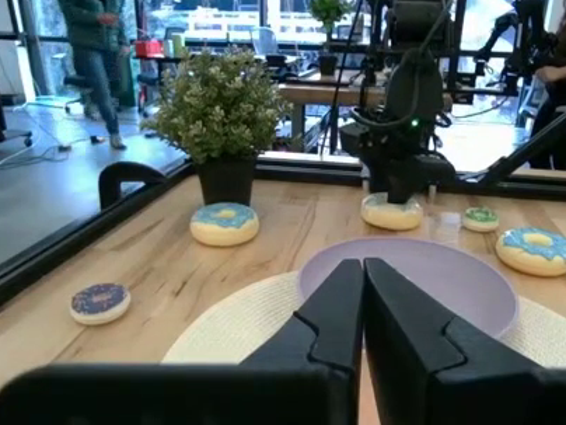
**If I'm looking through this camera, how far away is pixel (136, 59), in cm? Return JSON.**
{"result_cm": 408.7}

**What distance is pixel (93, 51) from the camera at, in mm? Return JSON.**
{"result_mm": 3545}

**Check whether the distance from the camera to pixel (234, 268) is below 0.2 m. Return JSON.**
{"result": false}

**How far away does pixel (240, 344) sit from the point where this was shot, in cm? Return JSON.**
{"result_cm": 37.3}

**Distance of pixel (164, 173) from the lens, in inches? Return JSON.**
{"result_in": 28.9}

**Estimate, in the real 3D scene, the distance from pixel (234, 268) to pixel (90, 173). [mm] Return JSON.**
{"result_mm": 3351}

